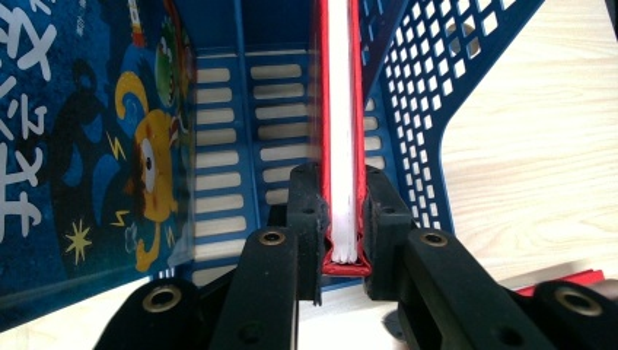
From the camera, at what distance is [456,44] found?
255 mm

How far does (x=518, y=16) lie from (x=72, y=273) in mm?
268

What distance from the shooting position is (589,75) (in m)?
0.439

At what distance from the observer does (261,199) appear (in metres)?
0.339

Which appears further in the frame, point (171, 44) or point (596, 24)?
point (596, 24)

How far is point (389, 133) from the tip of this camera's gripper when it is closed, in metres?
0.276

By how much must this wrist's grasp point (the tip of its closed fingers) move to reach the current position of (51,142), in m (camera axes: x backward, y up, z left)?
(-0.004, 0.020, 0.105)

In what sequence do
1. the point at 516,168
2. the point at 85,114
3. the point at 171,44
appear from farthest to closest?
the point at 516,168
the point at 171,44
the point at 85,114

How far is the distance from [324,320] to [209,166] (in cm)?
20.2

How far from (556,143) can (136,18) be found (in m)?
0.486

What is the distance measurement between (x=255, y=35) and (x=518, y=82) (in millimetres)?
346

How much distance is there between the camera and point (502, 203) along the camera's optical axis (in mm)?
385

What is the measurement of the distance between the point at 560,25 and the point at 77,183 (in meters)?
0.592

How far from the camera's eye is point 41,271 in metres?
0.111

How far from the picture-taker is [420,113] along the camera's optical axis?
0.995 feet

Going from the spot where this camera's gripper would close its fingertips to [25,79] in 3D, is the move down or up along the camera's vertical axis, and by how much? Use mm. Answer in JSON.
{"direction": "up", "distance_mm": 40}

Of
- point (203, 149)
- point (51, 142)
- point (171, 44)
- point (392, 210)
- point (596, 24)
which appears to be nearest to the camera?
point (392, 210)

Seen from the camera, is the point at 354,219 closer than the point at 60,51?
Yes

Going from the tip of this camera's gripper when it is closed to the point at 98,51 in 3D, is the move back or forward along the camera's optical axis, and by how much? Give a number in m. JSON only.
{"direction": "forward", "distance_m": 0.037}

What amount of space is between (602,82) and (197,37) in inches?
21.21

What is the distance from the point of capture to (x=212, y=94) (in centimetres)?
34.9

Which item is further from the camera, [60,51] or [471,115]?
[471,115]

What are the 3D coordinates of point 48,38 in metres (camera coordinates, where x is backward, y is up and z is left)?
(-0.118, 0.051, 0.097)

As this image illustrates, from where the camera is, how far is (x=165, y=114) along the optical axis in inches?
9.46

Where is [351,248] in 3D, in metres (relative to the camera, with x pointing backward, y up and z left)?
(-0.090, -0.021, -0.012)

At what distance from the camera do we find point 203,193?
1.087 feet

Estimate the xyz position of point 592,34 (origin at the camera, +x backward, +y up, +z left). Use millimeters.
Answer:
(-451, 201, -407)
